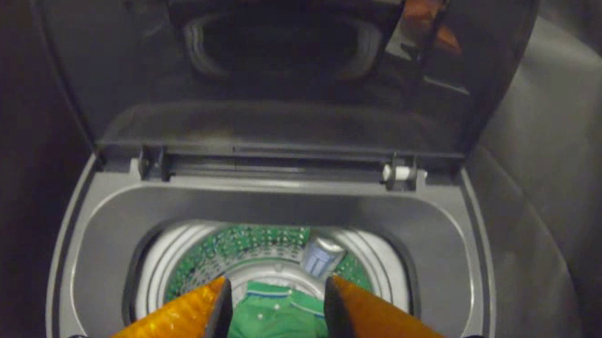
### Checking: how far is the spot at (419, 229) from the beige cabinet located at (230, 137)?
No beige cabinet in view, so I can't say.

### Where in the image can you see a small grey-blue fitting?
(322, 257)

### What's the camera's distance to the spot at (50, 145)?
approx. 22.8 cm

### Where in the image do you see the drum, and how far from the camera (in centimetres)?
(205, 257), 26.8 cm

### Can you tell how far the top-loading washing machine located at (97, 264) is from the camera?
approx. 20.6 cm

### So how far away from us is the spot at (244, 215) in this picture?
approx. 25.6 cm

